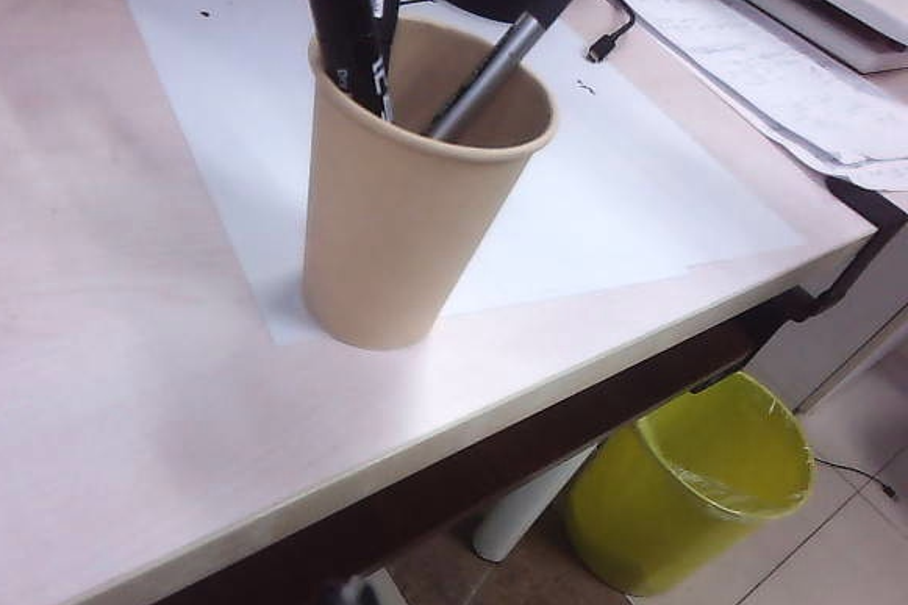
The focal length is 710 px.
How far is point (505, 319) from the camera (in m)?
0.282
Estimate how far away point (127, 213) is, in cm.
26.5
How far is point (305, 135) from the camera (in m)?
0.333
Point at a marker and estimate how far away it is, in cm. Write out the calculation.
Position in the image: (339, 39)
Opposite edges: (318, 38), (373, 26)
Span in the image = √((373 - 318)² + (38 - 26)²) = 56 px
Physical span ≈ 1.3 cm
Depth = focal length · physical span / span in the image = 710 · 1.3 / 56 = 16.5 cm
